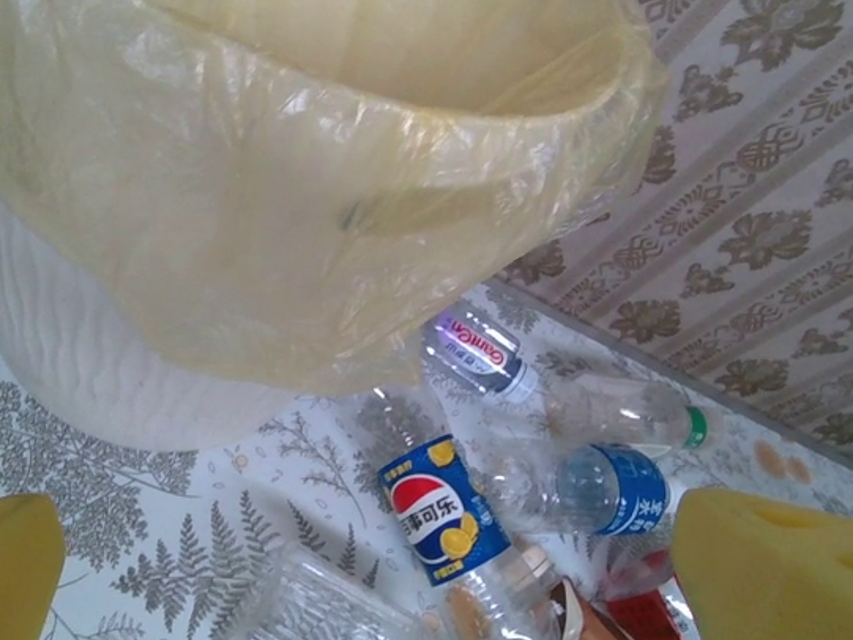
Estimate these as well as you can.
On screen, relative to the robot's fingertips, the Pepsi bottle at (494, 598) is lower.
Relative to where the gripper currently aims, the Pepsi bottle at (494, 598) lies 80 mm to the right and 246 mm down.
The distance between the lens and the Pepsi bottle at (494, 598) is 360 mm.
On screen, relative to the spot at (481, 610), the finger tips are higher.
